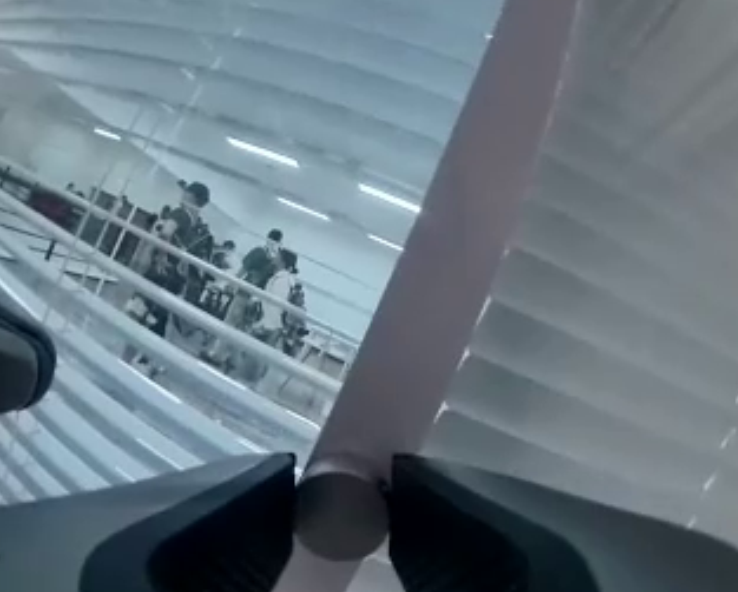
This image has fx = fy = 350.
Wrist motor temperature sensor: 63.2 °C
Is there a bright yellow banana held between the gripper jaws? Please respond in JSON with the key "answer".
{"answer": "no"}
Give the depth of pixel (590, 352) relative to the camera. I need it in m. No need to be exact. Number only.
0.15
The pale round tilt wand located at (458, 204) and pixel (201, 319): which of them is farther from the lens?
pixel (201, 319)
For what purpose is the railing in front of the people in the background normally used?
Preventing people from falling
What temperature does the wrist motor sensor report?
63.2 °C
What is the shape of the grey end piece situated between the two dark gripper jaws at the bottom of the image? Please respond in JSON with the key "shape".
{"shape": "round"}
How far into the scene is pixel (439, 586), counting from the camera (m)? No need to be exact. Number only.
0.08
